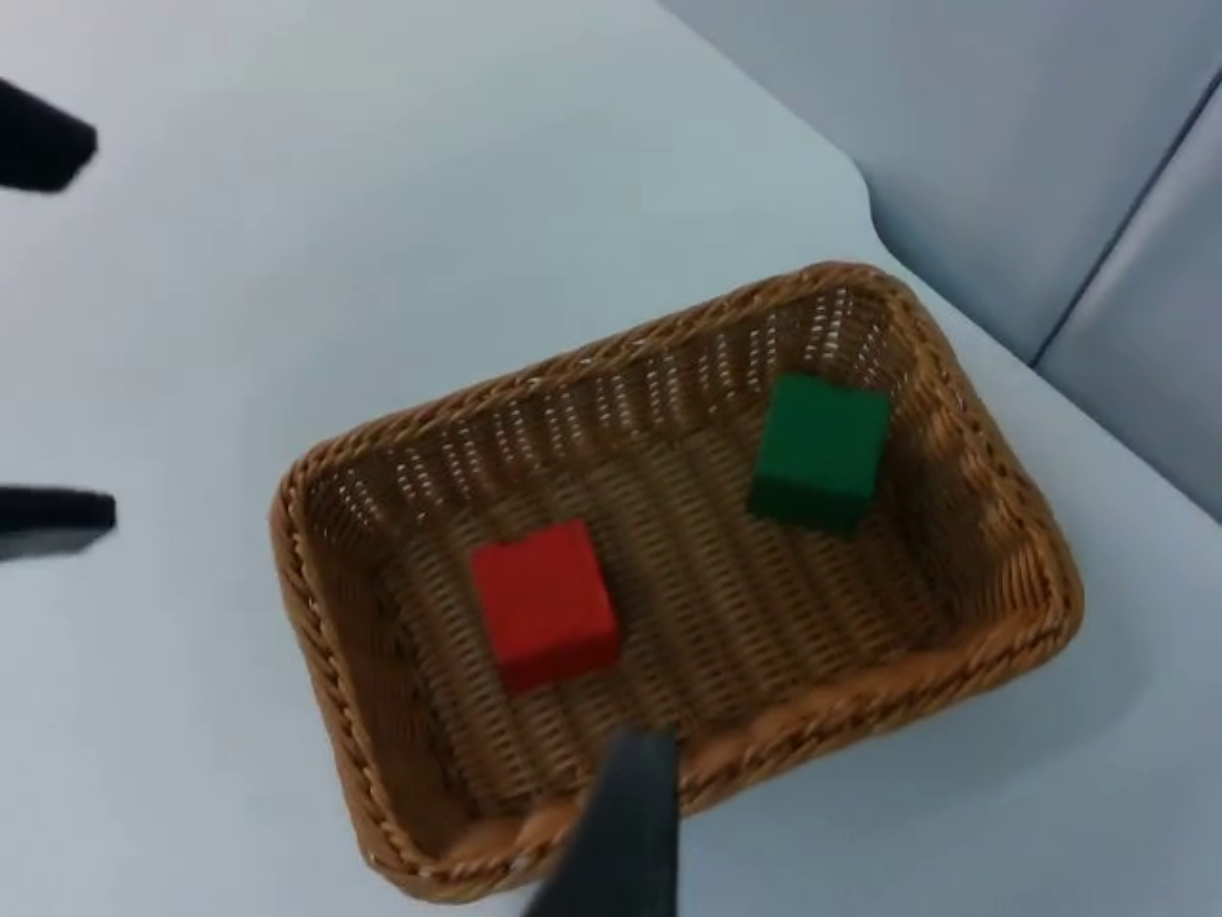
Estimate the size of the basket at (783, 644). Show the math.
Real size ≈ 29.2 cm
Edge pixels: (319, 704), (996, 427)
Apparent size = √((996 − 319)² + (704 − 427)²) = 731 px
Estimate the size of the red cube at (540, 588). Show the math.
Real size ≈ 6.3 cm
Edge pixels: (526, 539), (566, 679)
Apparent size = √((566 − 526)² + (679 − 539)²) = 146 px
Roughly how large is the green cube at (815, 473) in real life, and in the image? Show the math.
Real size ≈ 6.3 cm
Edge pixels: (804, 525), (835, 387)
Apparent size = √((835 − 804)² + (525 − 387)²) = 141 px
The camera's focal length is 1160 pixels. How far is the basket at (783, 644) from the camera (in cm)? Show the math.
Distance = focal length × real size / apparent size = 1160 × 29.2 / 731 = 46.3 cm
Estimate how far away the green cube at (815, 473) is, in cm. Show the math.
Distance = focal length × real size / apparent size = 1160 × 6.3 / 141 = 51.8 cm
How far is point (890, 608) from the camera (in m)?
0.51
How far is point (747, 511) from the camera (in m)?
0.53
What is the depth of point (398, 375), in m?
0.57
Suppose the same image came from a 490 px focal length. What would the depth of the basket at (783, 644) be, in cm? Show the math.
Distance = focal length × real size / apparent size = 490 × 29.2 / 731 = 19.6 cm
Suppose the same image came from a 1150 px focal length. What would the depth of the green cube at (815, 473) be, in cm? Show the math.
Distance = focal length × real size / apparent size = 1150 × 6.3 / 141 = 51.4 cm
